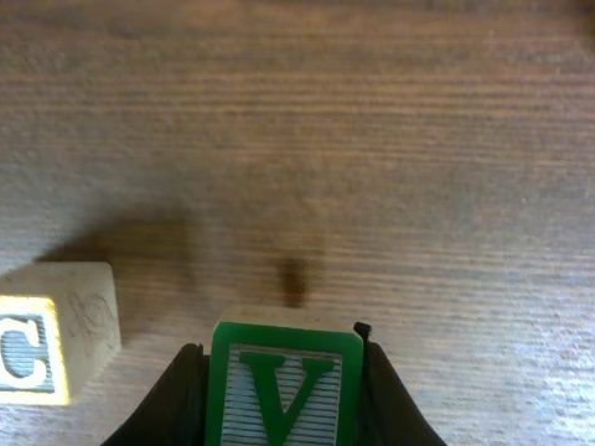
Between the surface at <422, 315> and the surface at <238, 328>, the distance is 7 cm.
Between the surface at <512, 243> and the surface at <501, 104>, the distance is 4 cm.
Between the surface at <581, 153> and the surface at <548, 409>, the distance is 8 cm.
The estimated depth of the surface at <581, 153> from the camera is 11 cm.
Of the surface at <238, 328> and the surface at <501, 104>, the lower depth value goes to the surface at <238, 328>.
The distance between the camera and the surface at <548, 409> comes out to 13 cm.
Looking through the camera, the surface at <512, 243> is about 12 cm away.
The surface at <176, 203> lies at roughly 12 cm from the camera.
